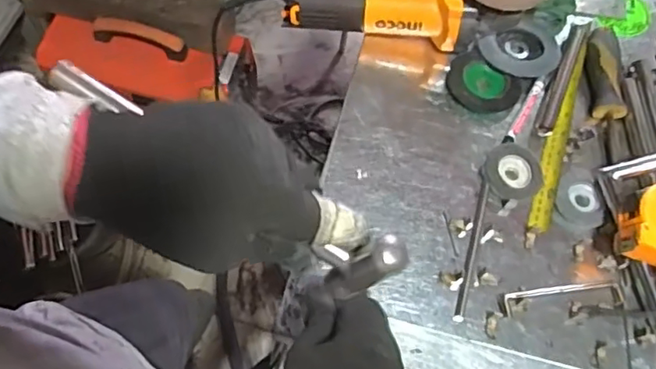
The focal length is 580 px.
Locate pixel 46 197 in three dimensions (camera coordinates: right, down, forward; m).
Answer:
(-0.154, 0.007, 0.306)

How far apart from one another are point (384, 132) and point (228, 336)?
937 mm

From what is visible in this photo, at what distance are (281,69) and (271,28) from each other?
135 mm

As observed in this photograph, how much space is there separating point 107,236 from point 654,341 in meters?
1.236

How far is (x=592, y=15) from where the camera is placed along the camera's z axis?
0.750 metres

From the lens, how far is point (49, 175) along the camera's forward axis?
0.977ft

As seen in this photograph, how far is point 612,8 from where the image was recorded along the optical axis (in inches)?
29.99

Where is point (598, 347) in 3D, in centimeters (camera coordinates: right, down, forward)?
(26.1, 15.9, 56.8)

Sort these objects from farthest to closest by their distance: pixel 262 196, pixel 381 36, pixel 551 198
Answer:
pixel 381 36, pixel 551 198, pixel 262 196

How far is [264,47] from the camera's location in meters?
1.870

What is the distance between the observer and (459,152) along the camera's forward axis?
25.90 inches

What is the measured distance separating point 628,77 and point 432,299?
0.364m

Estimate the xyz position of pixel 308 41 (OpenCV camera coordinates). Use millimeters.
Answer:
(-64, -445, 1850)

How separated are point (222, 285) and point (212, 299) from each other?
46 millimetres

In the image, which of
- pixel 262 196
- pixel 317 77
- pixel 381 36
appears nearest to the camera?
pixel 262 196

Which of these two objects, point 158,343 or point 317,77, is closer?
point 158,343

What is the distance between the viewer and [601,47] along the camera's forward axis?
0.705 meters

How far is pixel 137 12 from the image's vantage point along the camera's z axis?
1.252m

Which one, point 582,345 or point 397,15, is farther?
point 397,15

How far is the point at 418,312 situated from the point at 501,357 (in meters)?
0.089

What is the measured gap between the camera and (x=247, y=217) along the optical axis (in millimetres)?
317

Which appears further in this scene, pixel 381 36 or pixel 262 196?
pixel 381 36

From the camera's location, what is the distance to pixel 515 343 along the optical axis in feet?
1.860
